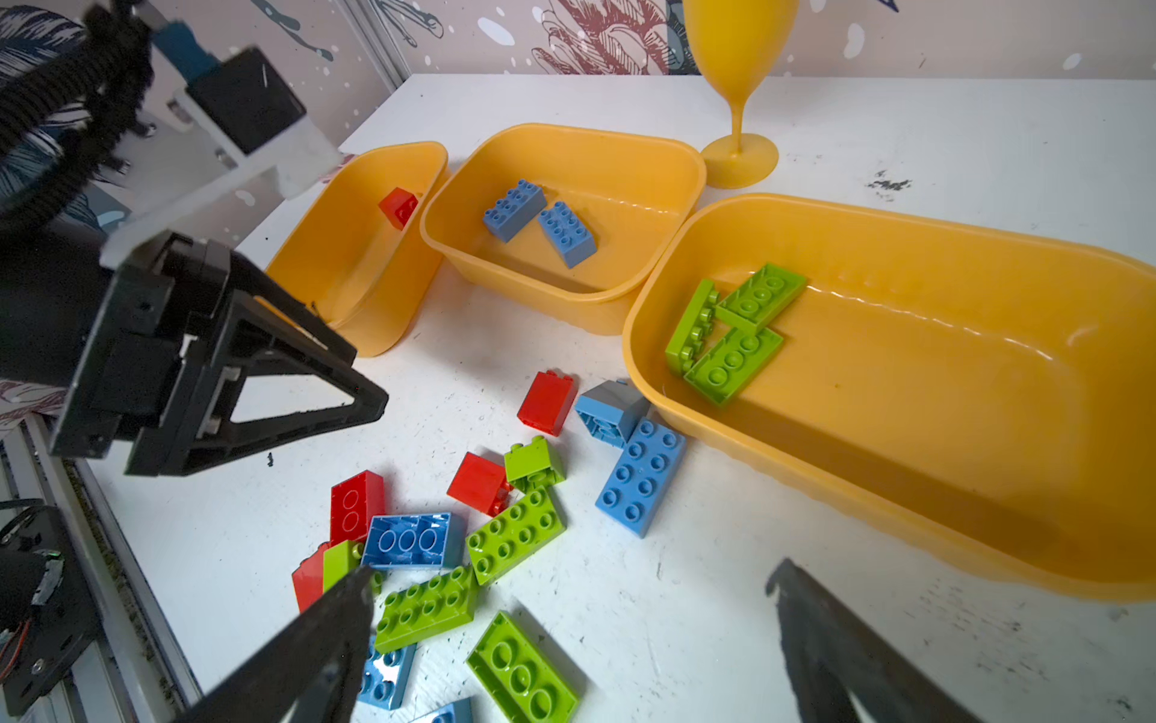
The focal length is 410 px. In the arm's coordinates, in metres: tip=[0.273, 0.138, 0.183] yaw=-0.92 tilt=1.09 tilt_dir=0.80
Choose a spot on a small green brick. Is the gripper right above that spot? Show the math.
Small green brick: at (527, 525)
Going straight down, the gripper lands at: (658, 624)
Gap right in the image ≈ -0.079 m
Gap up in the image ≈ 0.054 m
Image right, in the arm's axes = (cos(yaw), sin(yaw)) = (cos(-0.92), sin(-0.92)) = (0.606, -0.796)
Image up, in the arm's axes = (-sin(yaw), cos(yaw)) = (0.796, 0.606)
Move = gap right * image right + gap up * image up = -0.079 * (0.606, -0.796) + 0.054 * (0.796, 0.606) = (-0.005, 0.096) m
New position = tip + move = (0.273, 0.138) + (-0.005, 0.096) = (0.268, 0.234) m
Length of the move = sqrt((-0.005)^2 + 0.096^2) = 0.096 m
Lined up (within 0.02 m)? 0.096 >= 0.02, so no
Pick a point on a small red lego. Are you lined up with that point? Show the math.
Small red lego: at (479, 485)
Going straight down, the gripper lands at: (658, 624)
Gap right in the image ≈ -0.115 m
Gap up in the image ≈ 0.080 m
Image right, in the arm's axes = (cos(yaw), sin(yaw)) = (cos(-0.92), sin(-0.92)) = (0.606, -0.796)
Image up, in the arm's axes = (-sin(yaw), cos(yaw)) = (0.796, 0.606)
Move = gap right * image right + gap up * image up = -0.115 * (0.606, -0.796) + 0.080 * (0.796, 0.606) = (-0.006, 0.140) m
New position = tip + move = (0.273, 0.138) + (-0.006, 0.140) = (0.267, 0.278) m
Length of the move = sqrt((-0.006)^2 + 0.140^2) = 0.140 m
Lined up (within 0.02 m)? 0.140 >= 0.02, so no
